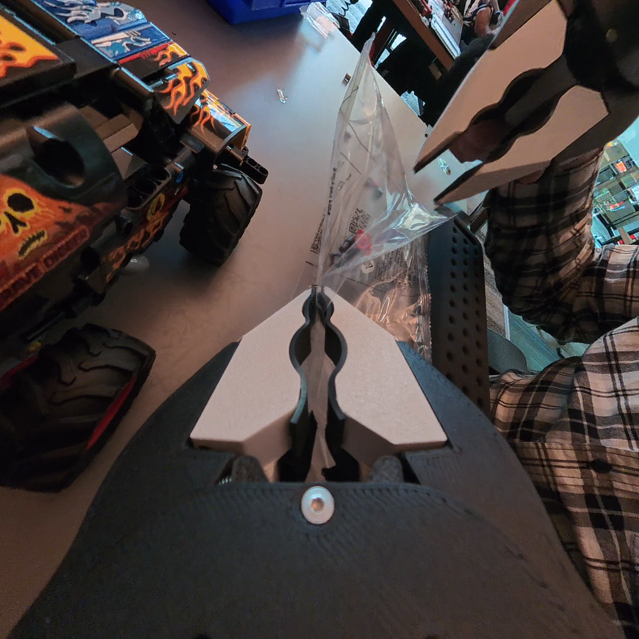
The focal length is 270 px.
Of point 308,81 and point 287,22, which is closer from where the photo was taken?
point 308,81

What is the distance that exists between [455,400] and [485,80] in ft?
0.563

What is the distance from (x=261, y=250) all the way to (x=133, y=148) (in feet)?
0.367

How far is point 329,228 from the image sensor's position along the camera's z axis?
0.165 metres

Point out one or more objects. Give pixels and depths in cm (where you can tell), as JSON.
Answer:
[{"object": "clear plastic bag", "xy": [359, 193]}, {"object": "tabletop", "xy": [276, 145], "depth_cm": 25.5}]

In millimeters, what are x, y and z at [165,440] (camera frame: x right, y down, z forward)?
(-37, 29, 64)

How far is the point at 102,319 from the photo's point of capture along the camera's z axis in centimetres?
13.6

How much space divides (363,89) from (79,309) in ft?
1.001

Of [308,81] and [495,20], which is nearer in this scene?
[308,81]

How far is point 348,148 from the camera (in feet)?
0.338

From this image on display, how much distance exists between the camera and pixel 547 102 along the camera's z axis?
0.504 ft

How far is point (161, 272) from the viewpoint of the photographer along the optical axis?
159 mm

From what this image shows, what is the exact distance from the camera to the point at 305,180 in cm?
25.9

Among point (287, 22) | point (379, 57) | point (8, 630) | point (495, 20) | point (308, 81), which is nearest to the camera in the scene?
point (8, 630)

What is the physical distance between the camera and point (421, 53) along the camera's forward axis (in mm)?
1197

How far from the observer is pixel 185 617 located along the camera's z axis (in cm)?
3.8

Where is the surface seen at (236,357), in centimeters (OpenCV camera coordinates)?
(-2.7, 1.3, 8.9)

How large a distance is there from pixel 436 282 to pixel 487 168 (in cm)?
14.8
